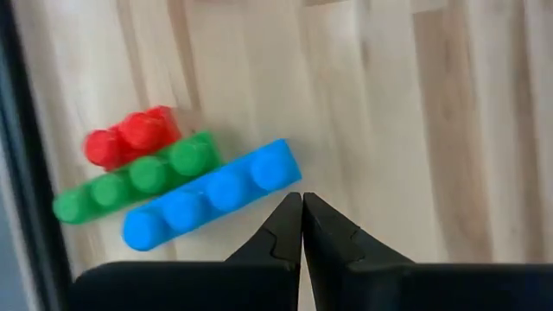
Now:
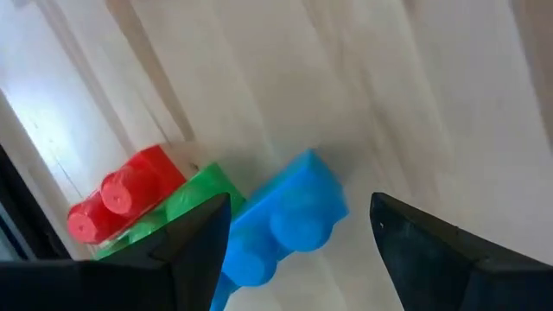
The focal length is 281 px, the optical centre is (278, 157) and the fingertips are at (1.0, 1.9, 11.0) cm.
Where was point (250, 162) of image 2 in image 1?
[235, 136]
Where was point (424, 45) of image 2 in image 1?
[371, 88]
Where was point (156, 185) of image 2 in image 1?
[163, 134]
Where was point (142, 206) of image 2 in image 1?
[151, 146]
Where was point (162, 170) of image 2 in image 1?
[170, 125]
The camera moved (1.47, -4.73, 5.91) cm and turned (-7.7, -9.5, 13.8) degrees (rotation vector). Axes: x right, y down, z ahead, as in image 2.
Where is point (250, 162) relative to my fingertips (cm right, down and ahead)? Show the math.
Match in image 1: (235, 136)
Lens distortion: small
Corrected for the turn = (235, 136) rotated by (7.7, 9.5, -13.8) degrees = (273, 104)
Parallax in y = 104 - 162 = -58 px
Pixels from centre = 104 - 157 = -53 px
Depth = (focal length * move down - pixels from centre * move ahead) / parallax = (281 * (-4.73) - (-53) * 5.91) / (-58) = (-1329.13 - (-313.23)) / (-58) = -1015.9 / (-58) = 17.5 cm
Right of the camera = (x - centre x) * depth / focal length = (250 - 278) * 17.5 / 281 = -1.7 cm
Down from the camera = (y - centre y) * depth / focal length = (162 - 157) * 17.5 / 281 = 0.3 cm
Offset = (right, down, depth) - fingertips = (-1.7, 0.3, 17.5) - (1.0, 1.9, 11.0) = (-2.7, -1.6, 6.5) cm
Between the fingers? no
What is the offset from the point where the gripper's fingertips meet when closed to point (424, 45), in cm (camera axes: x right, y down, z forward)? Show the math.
Match in image 1: (371, 88)
Lens distortion: small
Corrected for the turn = (371, 88) rotated by (7.7, 9.5, -13.8) degrees = (405, 11)
Parallax in y = 11 - 45 = -34 px
Pixels from centre = 11 - 157 = -146 px
Depth = (focal length * move down - pixels from centre * move ahead) / parallax = (281 * (-4.73) - (-146) * 5.91) / (-34) = (-1329.13 - (-862.86)) / (-34) = -466.27 / (-34) = 13.7 cm
Right of the camera: about 7.2 cm
Down from the camera: about -5.6 cm
Offset = (right, down, depth) - fingertips = (7.2, -5.6, 13.7) - (1.0, 1.9, 11.0) = (6.2, -7.5, 2.7) cm
Between the fingers? no
